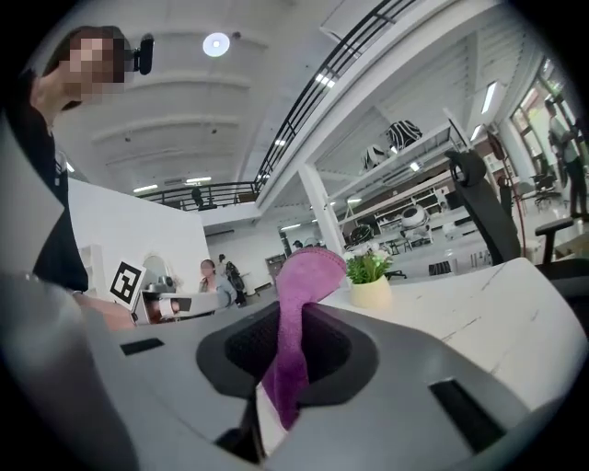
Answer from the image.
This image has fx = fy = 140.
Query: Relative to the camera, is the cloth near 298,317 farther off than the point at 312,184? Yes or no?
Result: No.
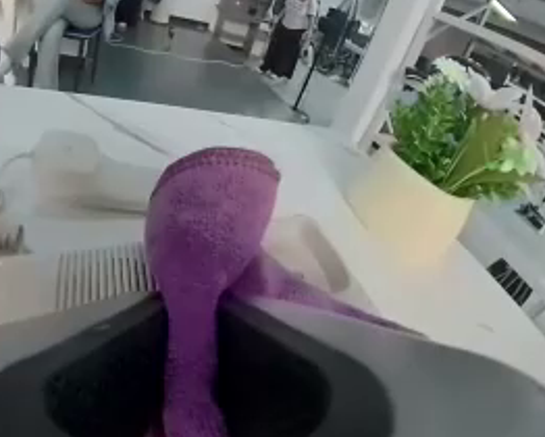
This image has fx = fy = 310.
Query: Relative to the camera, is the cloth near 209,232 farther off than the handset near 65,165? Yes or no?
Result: No.
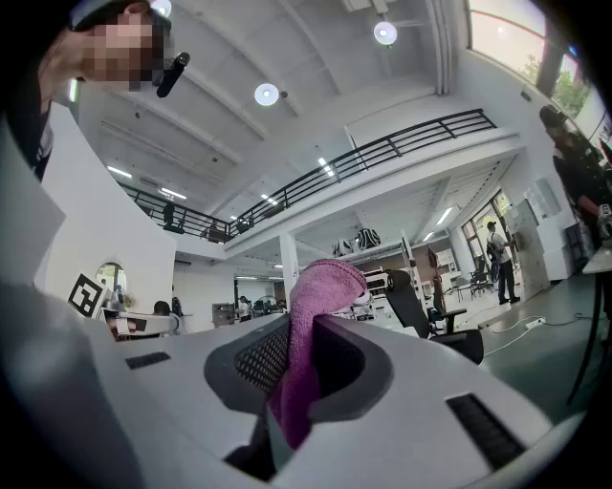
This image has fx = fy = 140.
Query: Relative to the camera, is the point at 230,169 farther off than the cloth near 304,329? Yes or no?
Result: Yes.
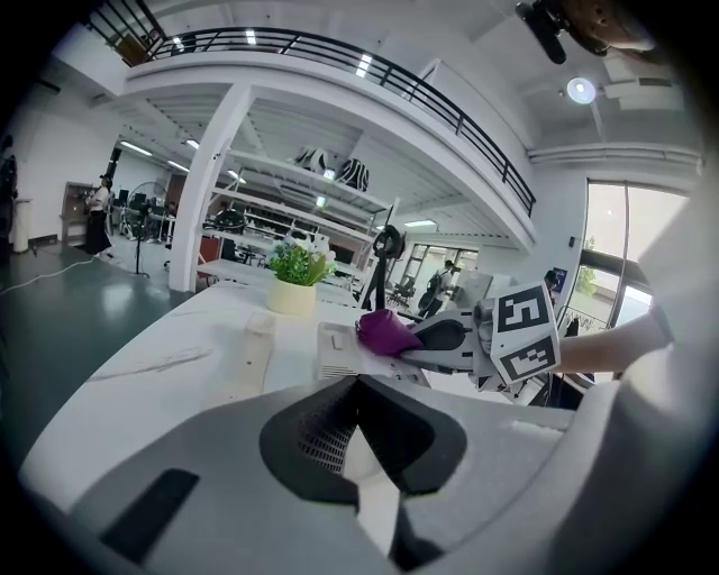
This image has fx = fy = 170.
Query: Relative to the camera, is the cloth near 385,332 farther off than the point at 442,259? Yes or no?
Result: No.
